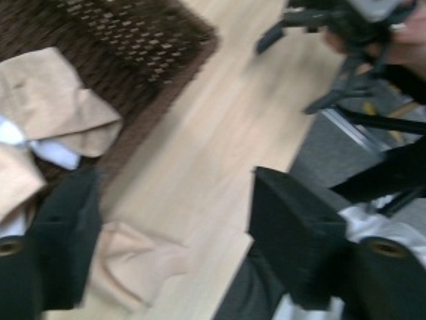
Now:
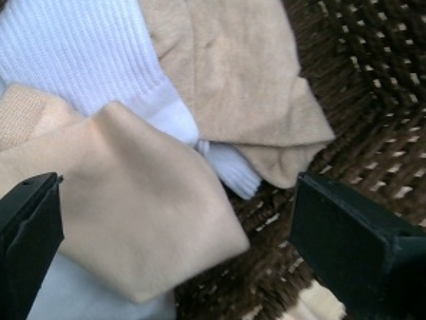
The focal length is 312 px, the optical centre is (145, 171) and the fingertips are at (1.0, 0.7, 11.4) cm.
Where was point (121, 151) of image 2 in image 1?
out of view
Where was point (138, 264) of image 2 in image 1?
out of view
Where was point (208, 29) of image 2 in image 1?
[14, 77]
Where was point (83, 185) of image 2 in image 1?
out of view
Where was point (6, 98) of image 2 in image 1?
out of view
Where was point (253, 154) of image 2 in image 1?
[65, 140]
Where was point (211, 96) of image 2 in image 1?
[31, 114]
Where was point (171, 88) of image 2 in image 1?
out of view
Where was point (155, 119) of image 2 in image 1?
out of view
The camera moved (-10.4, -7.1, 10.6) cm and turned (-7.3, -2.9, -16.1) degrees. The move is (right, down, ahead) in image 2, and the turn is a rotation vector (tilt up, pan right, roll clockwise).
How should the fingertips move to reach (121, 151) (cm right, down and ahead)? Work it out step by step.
Same point in image 1: out of view, so can't triangulate
Estimated depth ≈ 13.1 cm
Right of the camera = (x − centre x) × depth ÷ focal length = (121 − 145) × 13.1 ÷ 312 = -1.0 cm
Down from the camera = (y − centre y) × depth ÷ focal length = (151 − 171) × 13.1 ÷ 312 = -0.8 cm
Offset = (right, down, depth) − fingertips = (-1.0, -0.8, 13.1) − (1.0, 0.7, 11.4) = (-2.0, -1.5, 1.7) cm
Would closing now pinch that exact spot? no
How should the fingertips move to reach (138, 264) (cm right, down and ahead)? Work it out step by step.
Same point in image 1: out of view, so can't triangulate
Estimated depth ≈ 12.7 cm
Right of the camera = (x − centre x) × depth ÷ focal length = (138 − 145) × 12.7 ÷ 312 = -0.3 cm
Down from the camera = (y − centre y) × depth ÷ focal length = (264 − 171) × 12.7 ÷ 312 = 3.8 cm
Offset = (right, down, depth) − fingertips = (-0.3, 3.8, 12.7) − (1.0, 0.7, 11.4) = (-1.3, 3.1, 1.3) cm
Would closing now pinch that exact spot? no
